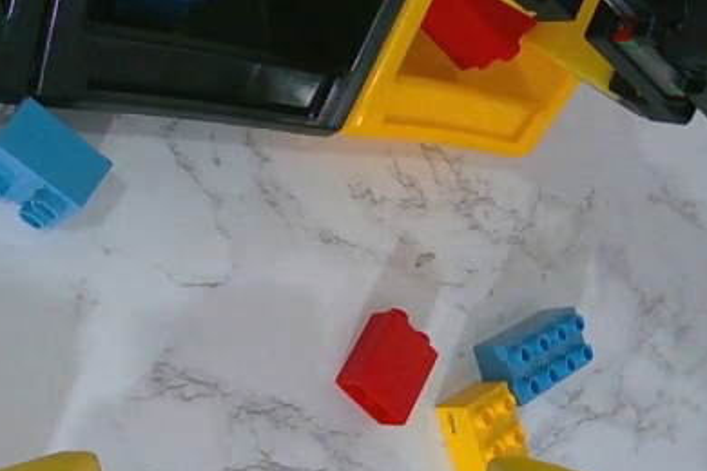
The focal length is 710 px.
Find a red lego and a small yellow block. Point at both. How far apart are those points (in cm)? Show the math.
Red lego: at (385, 374), depth ≈ 29.6 cm
Small yellow block: at (481, 426), depth ≈ 31.7 cm
Offset in the image plane ≈ 5.3 cm
Depth offset = 31.7 − 29.6 = 2.1 cm
Straight-line distance = √(offset in the image plane² + depth offset²) = √(5.3² + 2.1²) = 5.7 cm
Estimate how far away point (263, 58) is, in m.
0.246
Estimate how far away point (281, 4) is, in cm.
29.4
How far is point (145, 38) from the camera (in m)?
0.218
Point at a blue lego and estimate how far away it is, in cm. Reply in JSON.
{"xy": [38, 165], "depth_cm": 21.0}
